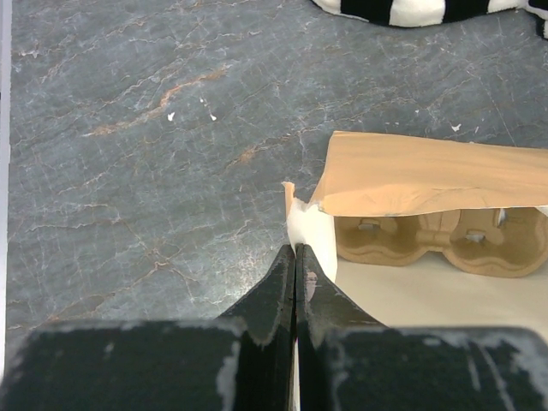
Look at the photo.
how about the spot at x=528, y=56, is it farther than 60 centimeters from the camera
A: Yes
B: No
B: No
So how far away from us is the spot at x=453, y=339 in this picture?
A: 1 centimeter
B: 3 centimeters
C: 5 centimeters
D: 2 centimeters
B: 3 centimeters
Can you tell how far the spot at x=223, y=140 is from the camera?
A: 22 centimeters
B: 149 centimeters
C: 41 centimeters
D: 78 centimeters
C: 41 centimeters
Estimate depth: the spot at x=298, y=244.
A: 5 centimeters
B: 24 centimeters
C: 14 centimeters
D: 9 centimeters
C: 14 centimeters
How far into the scene is the spot at x=262, y=245, counting from the camera?
A: 40 centimeters
B: 27 centimeters
C: 59 centimeters
A: 40 centimeters
how far away is the spot at x=262, y=245 from the spot at x=453, y=339
A: 37 centimeters
B: 8 centimeters
C: 17 centimeters
A: 37 centimeters
